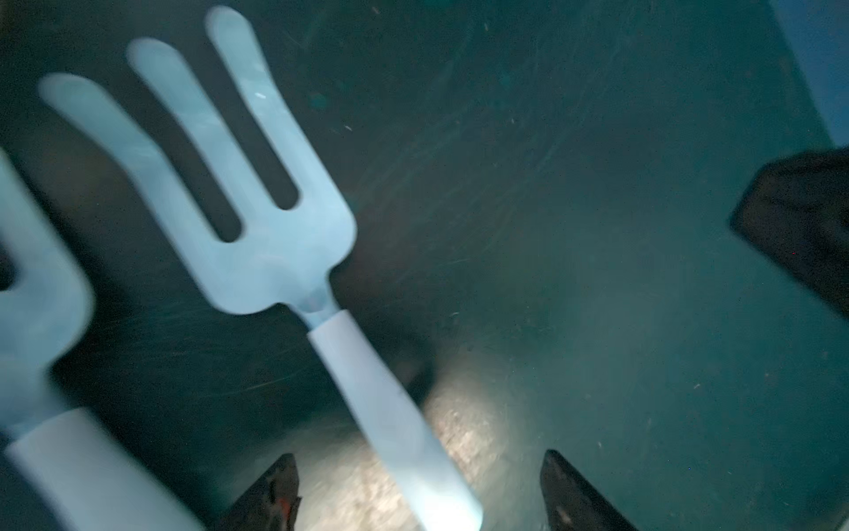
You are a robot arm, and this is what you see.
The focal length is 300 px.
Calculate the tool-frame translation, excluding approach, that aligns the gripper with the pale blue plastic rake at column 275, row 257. Left by 6.3 centimeters, up by 3.7 centimeters.
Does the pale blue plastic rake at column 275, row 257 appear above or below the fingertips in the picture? Above.
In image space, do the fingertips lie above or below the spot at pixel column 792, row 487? Above.
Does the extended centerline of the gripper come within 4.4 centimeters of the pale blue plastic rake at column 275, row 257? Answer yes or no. No.
